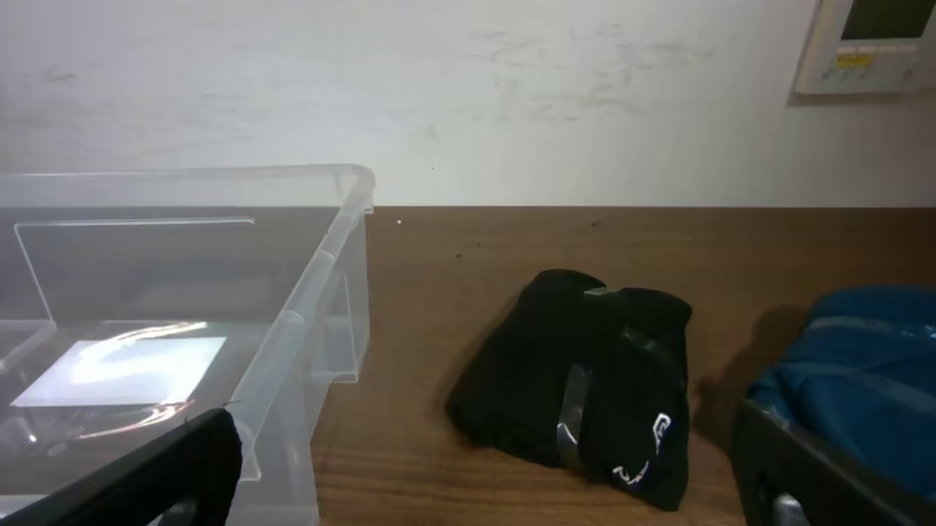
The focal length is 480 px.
* **left or right from the gripper to the container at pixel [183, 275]:** left
* **the blue garment at pixel [850, 386] horizontal offset from tool tip:** 21.5 cm right
* **distance, fingertips to the black garment at pixel [576, 326]:** 23.2 cm
* **gripper advance to level with the blue garment at pixel [850, 386]:** 13.9 cm
* **measured depth of the container:** 39.1 cm
